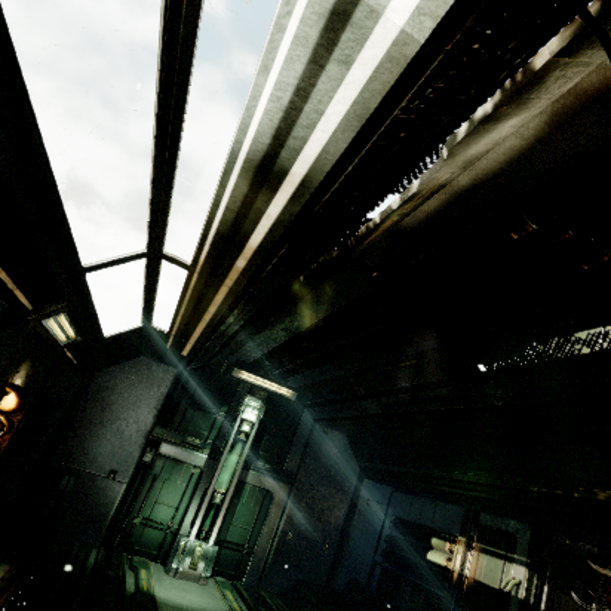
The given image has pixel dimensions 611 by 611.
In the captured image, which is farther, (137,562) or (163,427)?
(163,427)

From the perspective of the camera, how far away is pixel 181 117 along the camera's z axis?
283cm

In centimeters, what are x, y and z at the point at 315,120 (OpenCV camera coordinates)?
(6, -91, 243)

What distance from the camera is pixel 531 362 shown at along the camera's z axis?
16.7 feet

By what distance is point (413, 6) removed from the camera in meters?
1.73

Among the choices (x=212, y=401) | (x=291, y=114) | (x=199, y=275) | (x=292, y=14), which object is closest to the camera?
(x=292, y=14)

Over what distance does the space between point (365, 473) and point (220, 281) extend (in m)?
8.87

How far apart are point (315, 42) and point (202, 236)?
2405mm

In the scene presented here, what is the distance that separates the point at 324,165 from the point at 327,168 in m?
0.02

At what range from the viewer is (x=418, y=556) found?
1036 cm

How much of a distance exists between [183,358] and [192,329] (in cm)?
273

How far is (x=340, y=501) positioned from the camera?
12033 mm

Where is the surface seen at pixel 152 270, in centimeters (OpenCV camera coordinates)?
(-166, -36, 551)

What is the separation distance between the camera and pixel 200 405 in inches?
457

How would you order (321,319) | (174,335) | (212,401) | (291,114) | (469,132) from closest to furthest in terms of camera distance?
(291,114) < (469,132) < (321,319) < (174,335) < (212,401)

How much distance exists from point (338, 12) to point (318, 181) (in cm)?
108

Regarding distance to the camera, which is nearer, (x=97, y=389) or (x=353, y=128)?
(x=353, y=128)

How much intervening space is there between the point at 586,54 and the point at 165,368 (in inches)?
425

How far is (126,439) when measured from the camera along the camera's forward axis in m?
10.9

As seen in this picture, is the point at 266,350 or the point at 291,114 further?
the point at 266,350

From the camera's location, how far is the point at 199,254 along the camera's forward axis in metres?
4.59

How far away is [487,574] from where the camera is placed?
822 cm

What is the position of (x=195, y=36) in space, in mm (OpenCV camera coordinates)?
(-478, -1194, 2262)
